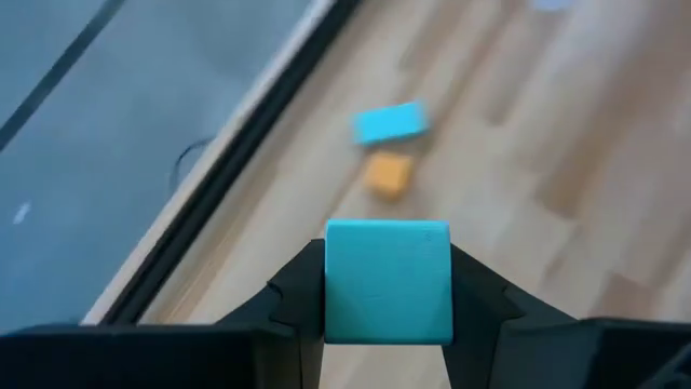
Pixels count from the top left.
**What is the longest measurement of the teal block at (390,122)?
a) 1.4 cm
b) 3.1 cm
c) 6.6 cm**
c)

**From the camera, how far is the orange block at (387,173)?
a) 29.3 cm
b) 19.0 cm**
a)

